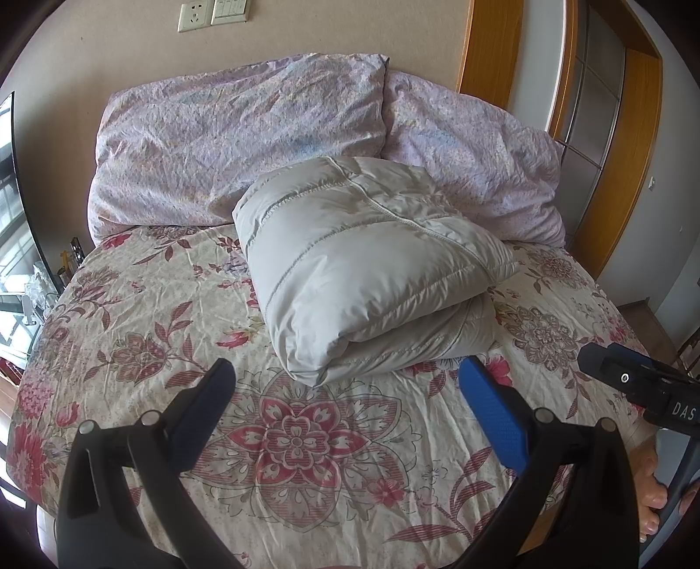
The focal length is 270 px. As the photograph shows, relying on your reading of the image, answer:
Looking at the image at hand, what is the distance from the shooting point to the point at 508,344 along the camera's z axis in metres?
0.307

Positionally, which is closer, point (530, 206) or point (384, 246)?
point (384, 246)

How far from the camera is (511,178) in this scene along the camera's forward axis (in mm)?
472

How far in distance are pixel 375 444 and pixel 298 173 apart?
319mm

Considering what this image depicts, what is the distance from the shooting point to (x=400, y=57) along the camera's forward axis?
1.441 ft

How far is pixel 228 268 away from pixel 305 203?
160mm

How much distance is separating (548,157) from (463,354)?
0.629 meters

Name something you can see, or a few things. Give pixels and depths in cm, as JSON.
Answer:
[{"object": "grey quilted puffer jacket", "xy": [362, 267], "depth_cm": 21.8}, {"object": "floral bedspread", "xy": [145, 306], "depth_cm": 27.8}]

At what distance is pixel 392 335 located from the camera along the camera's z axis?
236mm

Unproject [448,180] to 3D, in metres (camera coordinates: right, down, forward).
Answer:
(0.196, -0.207, 0.475)

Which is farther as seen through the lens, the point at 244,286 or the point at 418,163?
the point at 418,163

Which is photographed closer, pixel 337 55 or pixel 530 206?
pixel 337 55

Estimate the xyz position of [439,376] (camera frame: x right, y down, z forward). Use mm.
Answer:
(97, 97, 265)

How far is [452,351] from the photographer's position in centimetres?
26.5

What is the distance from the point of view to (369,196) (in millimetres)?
318

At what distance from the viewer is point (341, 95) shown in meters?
0.399

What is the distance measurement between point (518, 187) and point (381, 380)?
0.525 meters

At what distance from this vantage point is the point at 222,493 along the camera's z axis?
0.150 meters
